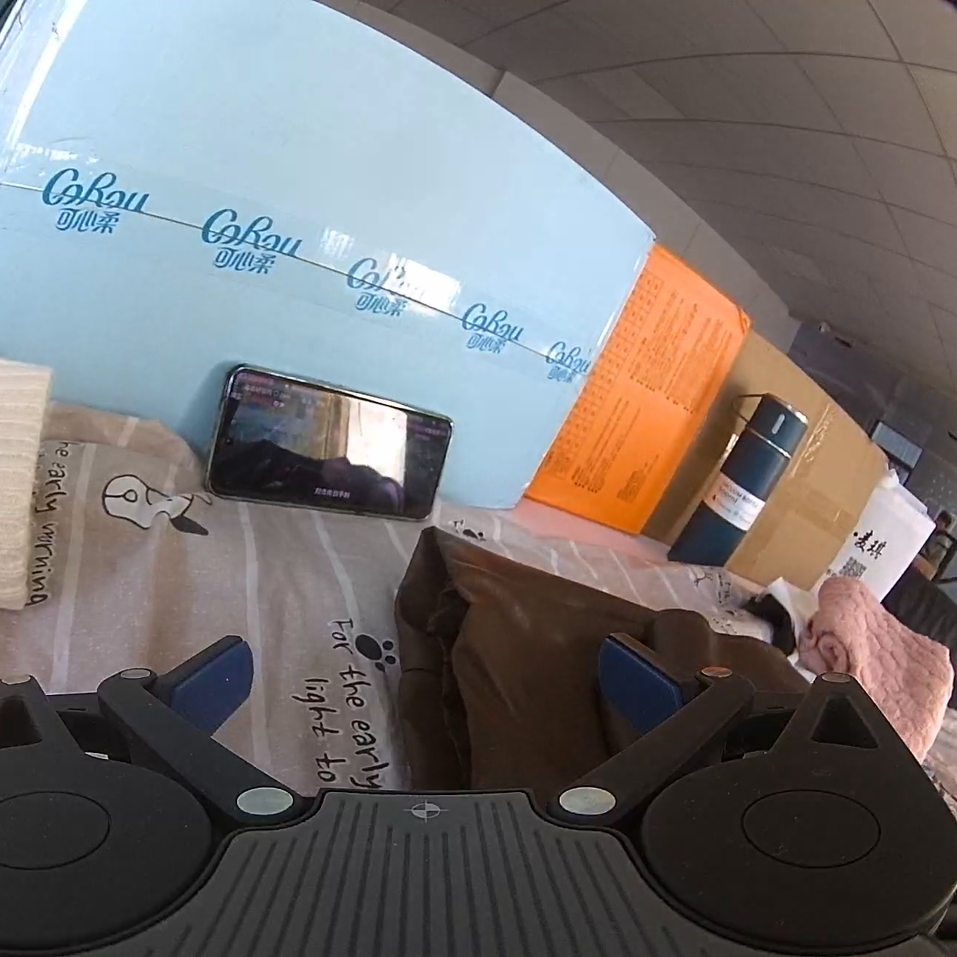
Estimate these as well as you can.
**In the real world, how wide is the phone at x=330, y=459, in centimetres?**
~7.3 centimetres.

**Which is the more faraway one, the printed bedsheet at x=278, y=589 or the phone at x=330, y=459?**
The phone.

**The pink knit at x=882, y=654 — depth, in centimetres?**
~38.4 centimetres.

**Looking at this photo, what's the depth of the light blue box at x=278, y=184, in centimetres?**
~23.9 centimetres.

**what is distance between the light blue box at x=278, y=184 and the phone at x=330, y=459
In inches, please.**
~6.4 inches.

